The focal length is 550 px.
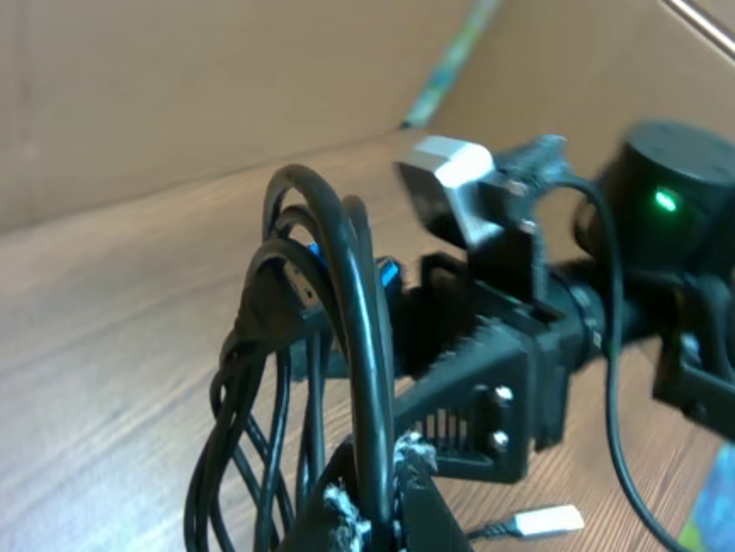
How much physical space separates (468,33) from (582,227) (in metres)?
0.83

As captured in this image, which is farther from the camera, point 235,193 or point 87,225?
point 235,193

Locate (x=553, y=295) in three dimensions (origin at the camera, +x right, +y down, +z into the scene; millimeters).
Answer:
(88, 9, 258)

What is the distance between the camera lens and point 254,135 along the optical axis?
2.664ft

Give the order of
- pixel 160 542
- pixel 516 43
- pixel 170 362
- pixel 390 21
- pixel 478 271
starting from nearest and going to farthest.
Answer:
1. pixel 478 271
2. pixel 160 542
3. pixel 170 362
4. pixel 390 21
5. pixel 516 43

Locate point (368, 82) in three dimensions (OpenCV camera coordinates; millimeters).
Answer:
(2, -313, 899)

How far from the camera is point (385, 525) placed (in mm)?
75

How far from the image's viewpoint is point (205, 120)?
2.361 ft

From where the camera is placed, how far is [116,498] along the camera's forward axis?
519 mm

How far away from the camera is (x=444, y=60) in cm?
101.5

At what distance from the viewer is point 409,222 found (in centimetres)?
94.2

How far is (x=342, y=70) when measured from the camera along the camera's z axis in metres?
0.83

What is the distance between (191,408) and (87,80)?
0.35 meters

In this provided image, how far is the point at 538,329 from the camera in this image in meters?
0.21

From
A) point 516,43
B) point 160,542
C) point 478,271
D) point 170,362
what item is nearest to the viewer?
point 478,271

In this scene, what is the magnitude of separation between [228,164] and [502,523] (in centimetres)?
61.3

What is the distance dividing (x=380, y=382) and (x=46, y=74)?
586mm

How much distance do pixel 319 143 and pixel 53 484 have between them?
63.2cm

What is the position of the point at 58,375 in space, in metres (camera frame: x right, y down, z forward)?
(-0.311, 0.101, 0.566)

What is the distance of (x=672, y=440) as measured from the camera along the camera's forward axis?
34.35 inches

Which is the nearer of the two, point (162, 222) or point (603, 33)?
point (162, 222)

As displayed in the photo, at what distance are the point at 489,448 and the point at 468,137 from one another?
945 mm
